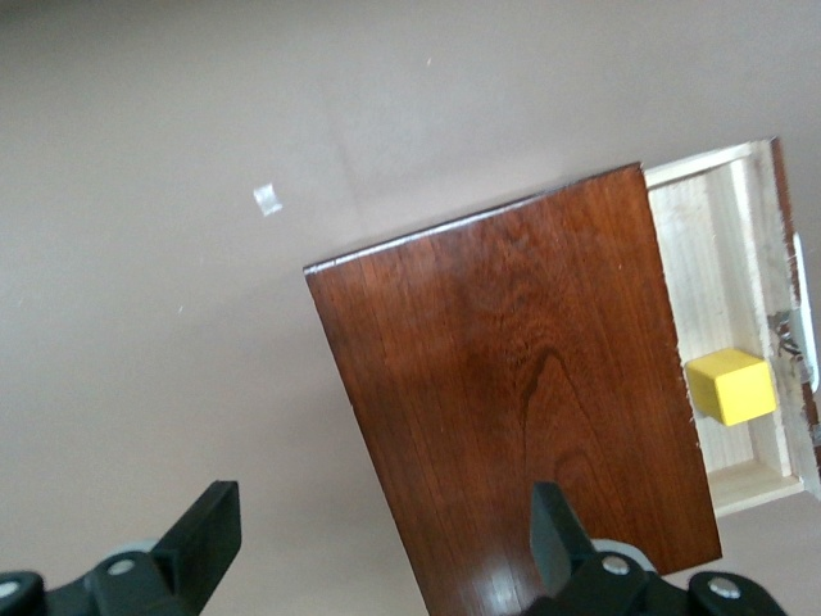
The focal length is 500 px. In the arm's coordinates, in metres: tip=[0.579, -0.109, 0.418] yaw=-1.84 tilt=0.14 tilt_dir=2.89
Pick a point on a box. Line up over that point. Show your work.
Box: at (515, 384)
Going straight down, the gripper lands at: (399, 330)
Gap right in the image ≈ 0.088 m
Gap up in the image ≈ -0.045 m
Image right, in the arm's axes = (cos(yaw), sin(yaw)) = (cos(-1.84), sin(-1.84)) = (-0.266, -0.964)
Image up, in the arm's axes = (-sin(yaw), cos(yaw)) = (0.964, -0.266)
Move = gap right · image right + gap up · image up = 0.088 · (-0.266, -0.964) + (-0.045) · (0.964, -0.266) = (-0.067, -0.073) m
New position = tip + move = (0.579, -0.109) + (-0.067, -0.073) = (0.512, -0.182) m
Distance to move = √((-0.067)² + (-0.073)²) = 0.099 m
Lined up to begin with (within 0.02 m)? 0.099 ≥ 0.02, so no
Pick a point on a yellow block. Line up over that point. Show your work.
Yellow block: at (731, 386)
Going straight down, the gripper lands at: (399, 330)
Gap right in the image ≈ 0.289 m
Gap up in the image ≈ -0.070 m
Image right, in the arm's axes = (cos(yaw), sin(yaw)) = (cos(-1.84), sin(-1.84)) = (-0.266, -0.964)
Image up, in the arm's axes = (-sin(yaw), cos(yaw)) = (0.964, -0.266)
Move = gap right · image right + gap up · image up = 0.289 · (-0.266, -0.964) + (-0.070) · (0.964, -0.266) = (-0.144, -0.260) m
New position = tip + move = (0.579, -0.109) + (-0.144, -0.260) = (0.435, -0.369) m
Distance to move = √((-0.144)² + (-0.260)²) = 0.297 m
Lined up to begin with (within 0.02 m)? 0.297 ≥ 0.02, so no
